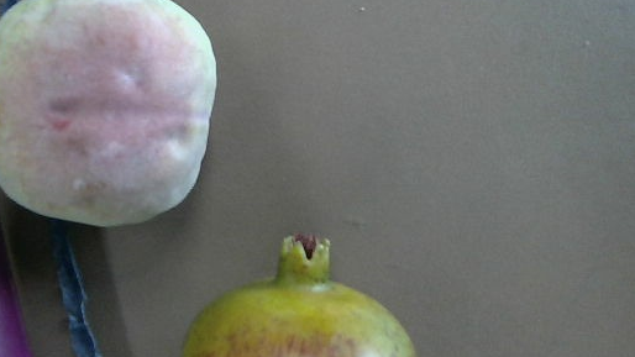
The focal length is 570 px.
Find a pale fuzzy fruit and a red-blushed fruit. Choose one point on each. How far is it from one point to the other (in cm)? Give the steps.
Pale fuzzy fruit: at (96, 79), depth ≈ 15.5 cm
Red-blushed fruit: at (297, 346), depth ≈ 14.7 cm
Offset across the image ≈ 8.8 cm
Depth offset = 15.5 - 14.7 = 0.8 cm
Total distance = √(offset across the image² + depth offset²) = √(8.8² + 0.8²) = 8.8 cm
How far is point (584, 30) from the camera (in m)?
0.226
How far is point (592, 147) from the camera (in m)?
0.220
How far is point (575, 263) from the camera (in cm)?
21.5
